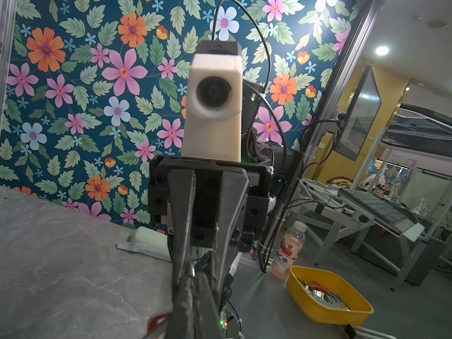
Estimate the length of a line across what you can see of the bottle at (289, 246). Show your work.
Real span ≈ 19.9 cm
Edge pixels: (276, 277), (301, 222)
Span in the image = √((301 - 276)² + (277 - 222)²) = 60 px
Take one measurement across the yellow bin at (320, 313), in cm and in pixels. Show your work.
Real span ≈ 25.9 cm
Edge pixels: (288, 290), (371, 305)
Span in the image = √((371 - 288)² + (305 - 290)²) = 84 px
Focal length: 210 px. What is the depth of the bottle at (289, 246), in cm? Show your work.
Distance from the camera = focal length × real span / span in the image = 210 × 19.9 / 60 = 69.7 cm
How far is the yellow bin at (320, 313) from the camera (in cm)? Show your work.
Distance from the camera = focal length × real span / span in the image = 210 × 25.9 / 84 = 64.8 cm
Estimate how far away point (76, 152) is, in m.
0.74
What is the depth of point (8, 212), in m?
0.60
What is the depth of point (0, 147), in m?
0.73
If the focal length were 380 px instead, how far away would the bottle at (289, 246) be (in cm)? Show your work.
Distance from the camera = focal length × real span / span in the image = 380 × 19.9 / 60 = 126.0 cm
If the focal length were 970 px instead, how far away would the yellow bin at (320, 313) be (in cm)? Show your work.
Distance from the camera = focal length × real span / span in the image = 970 × 25.9 / 84 = 299.1 cm
